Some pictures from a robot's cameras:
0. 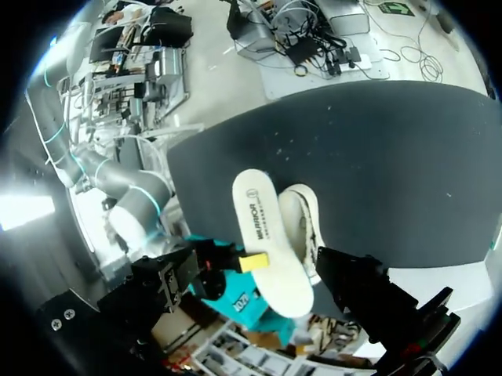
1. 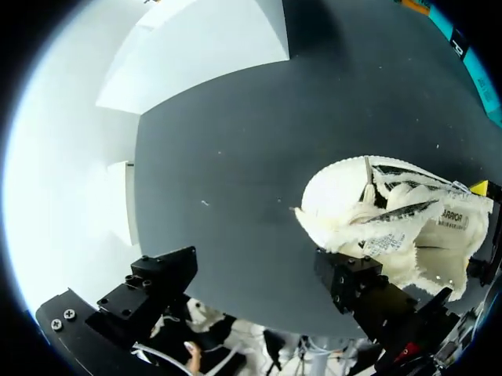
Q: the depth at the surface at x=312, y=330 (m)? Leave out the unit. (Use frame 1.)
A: 0.178
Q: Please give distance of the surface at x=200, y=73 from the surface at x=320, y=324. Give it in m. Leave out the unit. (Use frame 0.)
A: 2.841
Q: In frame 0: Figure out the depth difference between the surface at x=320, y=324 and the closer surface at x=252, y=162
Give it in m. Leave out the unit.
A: 0.828
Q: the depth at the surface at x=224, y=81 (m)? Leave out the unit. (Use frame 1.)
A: 0.209
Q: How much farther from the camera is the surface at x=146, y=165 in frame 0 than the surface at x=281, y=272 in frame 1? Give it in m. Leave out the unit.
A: 0.854
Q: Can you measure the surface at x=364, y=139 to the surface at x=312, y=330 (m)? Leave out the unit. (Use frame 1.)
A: 0.272
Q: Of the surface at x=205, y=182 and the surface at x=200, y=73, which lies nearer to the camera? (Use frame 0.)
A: surface at x=205, y=182
